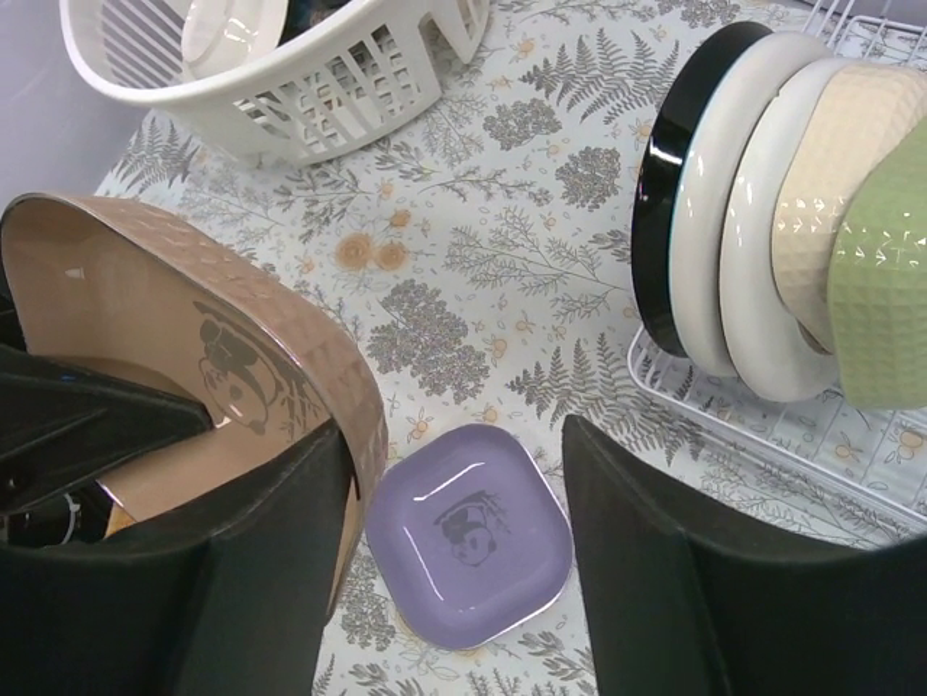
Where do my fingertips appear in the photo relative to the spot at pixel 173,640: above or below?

above

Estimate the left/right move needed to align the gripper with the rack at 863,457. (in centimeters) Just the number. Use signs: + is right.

+27

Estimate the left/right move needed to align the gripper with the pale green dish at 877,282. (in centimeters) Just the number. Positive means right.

+19

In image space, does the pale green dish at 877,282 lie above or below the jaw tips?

above

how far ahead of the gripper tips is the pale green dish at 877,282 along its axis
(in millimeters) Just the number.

106

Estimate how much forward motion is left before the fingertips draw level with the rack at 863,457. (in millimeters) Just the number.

114

